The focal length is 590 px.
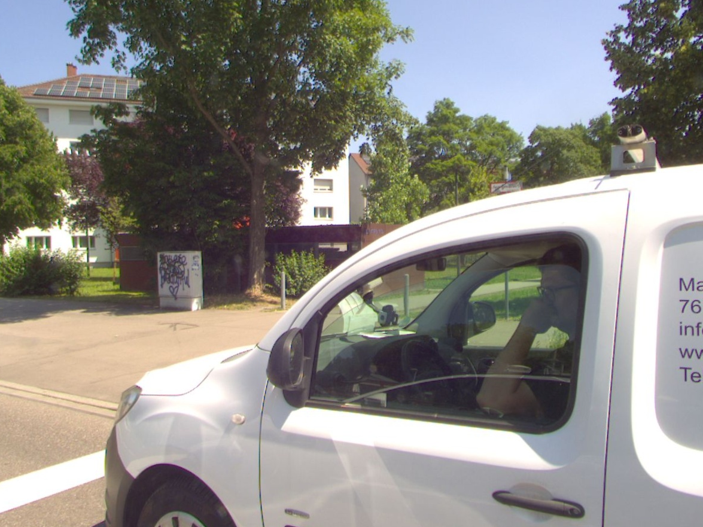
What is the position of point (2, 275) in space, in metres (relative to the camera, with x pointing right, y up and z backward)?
(-11.58, -0.38, -18.97)

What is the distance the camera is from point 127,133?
1614cm

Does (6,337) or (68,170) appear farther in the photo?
(68,170)

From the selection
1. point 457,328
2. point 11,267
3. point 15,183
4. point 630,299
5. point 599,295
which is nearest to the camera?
point 630,299

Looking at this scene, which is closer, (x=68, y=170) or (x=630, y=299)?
(x=630, y=299)

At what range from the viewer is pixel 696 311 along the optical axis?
4.90ft

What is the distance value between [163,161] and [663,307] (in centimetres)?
1581

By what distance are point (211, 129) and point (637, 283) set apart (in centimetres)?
1555

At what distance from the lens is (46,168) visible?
2884 centimetres

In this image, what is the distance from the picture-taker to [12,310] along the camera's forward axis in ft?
46.7

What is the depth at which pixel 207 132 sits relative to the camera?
602 inches

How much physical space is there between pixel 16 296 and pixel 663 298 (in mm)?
21074

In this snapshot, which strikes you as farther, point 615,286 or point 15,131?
point 15,131

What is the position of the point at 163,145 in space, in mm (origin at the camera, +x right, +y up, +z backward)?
(-5352, 3228, -16374)

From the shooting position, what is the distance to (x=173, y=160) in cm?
1558

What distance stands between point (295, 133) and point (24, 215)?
1872 centimetres

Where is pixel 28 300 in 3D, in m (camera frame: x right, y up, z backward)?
(-9.56, -1.05, -16.94)

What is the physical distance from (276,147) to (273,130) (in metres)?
0.43

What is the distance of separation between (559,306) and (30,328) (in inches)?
453

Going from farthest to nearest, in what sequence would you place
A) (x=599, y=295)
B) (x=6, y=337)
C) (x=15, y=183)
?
(x=15, y=183) → (x=6, y=337) → (x=599, y=295)

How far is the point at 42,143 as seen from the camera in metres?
29.5

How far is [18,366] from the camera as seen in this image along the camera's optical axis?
7.79 metres

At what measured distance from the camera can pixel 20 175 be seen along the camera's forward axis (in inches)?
1120
